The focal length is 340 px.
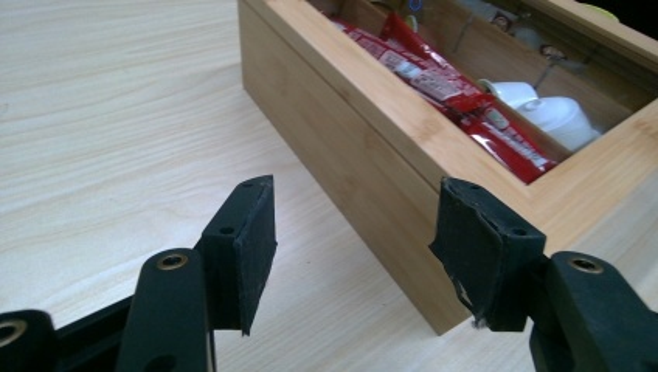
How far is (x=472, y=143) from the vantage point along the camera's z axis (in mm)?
139

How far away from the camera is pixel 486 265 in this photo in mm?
78

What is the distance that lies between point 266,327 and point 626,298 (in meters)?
0.144

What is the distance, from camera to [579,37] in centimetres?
24.6

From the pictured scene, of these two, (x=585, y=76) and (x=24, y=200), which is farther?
(x=585, y=76)

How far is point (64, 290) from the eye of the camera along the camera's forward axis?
163 mm

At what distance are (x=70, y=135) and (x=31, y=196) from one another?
0.050 meters

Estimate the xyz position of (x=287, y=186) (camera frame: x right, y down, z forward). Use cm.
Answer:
(-2.7, 0.0, 22.0)

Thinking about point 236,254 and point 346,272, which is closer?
point 236,254

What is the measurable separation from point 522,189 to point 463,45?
0.576 feet

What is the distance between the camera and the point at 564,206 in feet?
0.402

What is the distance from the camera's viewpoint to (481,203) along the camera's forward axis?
0.279 ft

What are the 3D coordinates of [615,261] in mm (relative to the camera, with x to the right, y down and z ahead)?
(188, 49, 219)

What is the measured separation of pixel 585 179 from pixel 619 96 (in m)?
0.162

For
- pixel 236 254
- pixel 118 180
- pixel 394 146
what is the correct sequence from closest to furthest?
pixel 236 254
pixel 394 146
pixel 118 180

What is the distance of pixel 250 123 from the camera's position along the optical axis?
252 mm

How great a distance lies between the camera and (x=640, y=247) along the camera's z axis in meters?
0.229

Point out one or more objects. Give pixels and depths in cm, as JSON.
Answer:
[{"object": "red packets", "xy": [457, 86], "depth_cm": 17.4}]
